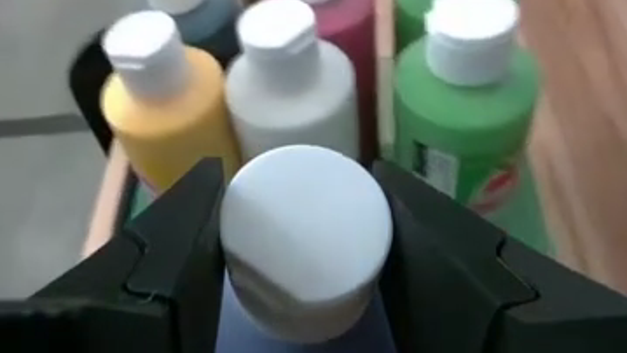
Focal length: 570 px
- Would it be wrong to deny that the white cap near <304, 205> is to the right of the yellow bottle near <165, 110>, from the camera's perspective?
- yes
- Which side of centre would the yellow bottle near <165, 110> appear on in a copy of this photo wrongly mirrored left-to-right once, right or left?
- right
- If you rotated this photo by 180 degrees, would the white cap near <304, 205> be the higher of the two, compared with the yellow bottle near <165, 110>?
- yes
- If an editor dragged the two together until they overlapped, respecting occlusion by depth, which of the white cap near <304, 205> or the yellow bottle near <165, 110> would get covered?
- the yellow bottle
